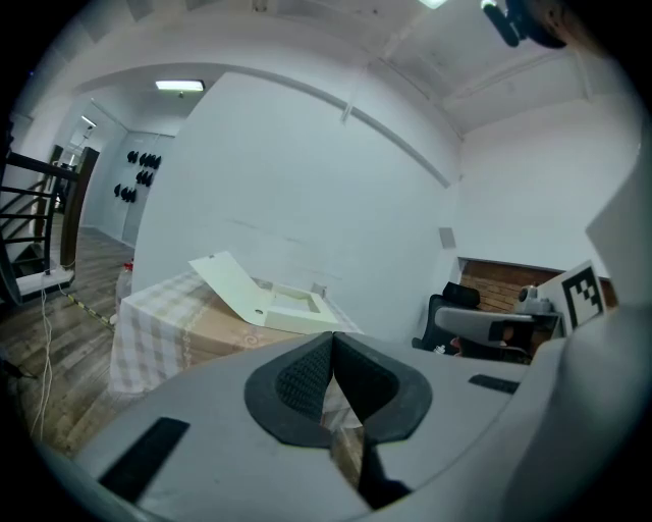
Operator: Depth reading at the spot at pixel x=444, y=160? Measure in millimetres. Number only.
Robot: 1218
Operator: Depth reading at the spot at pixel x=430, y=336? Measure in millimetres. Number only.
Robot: 1098
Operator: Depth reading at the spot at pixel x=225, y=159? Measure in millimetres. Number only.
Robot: 716
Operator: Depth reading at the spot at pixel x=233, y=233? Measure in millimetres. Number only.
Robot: 792
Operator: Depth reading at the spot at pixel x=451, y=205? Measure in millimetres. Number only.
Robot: 1351
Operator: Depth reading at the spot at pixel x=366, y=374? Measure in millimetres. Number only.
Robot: 68
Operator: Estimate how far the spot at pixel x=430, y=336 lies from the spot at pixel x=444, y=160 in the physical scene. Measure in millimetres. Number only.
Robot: 1745
